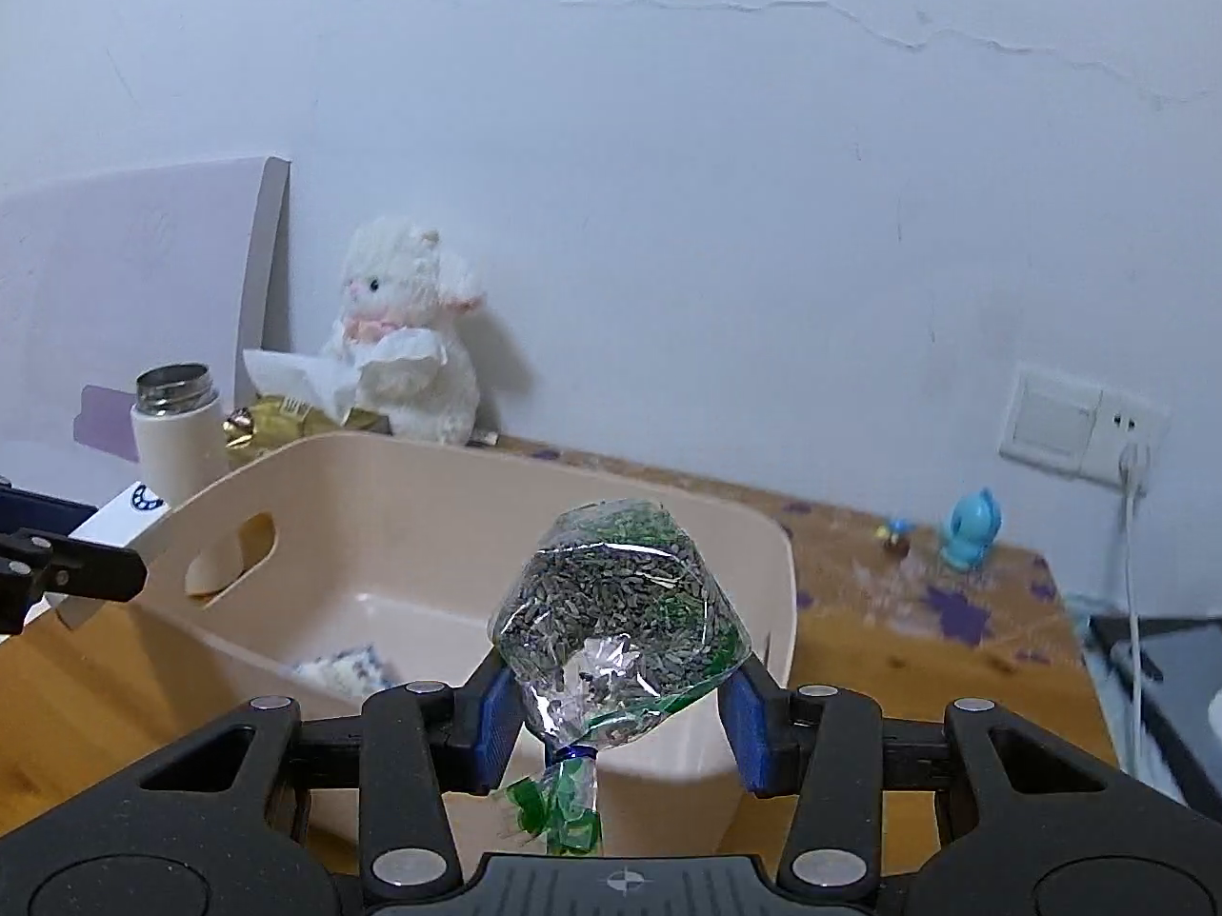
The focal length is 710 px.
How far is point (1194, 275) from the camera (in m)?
0.474
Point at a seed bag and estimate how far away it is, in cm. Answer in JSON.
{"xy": [615, 625], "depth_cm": 12.3}
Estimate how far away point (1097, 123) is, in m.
0.455
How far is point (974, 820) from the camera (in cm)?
6.4
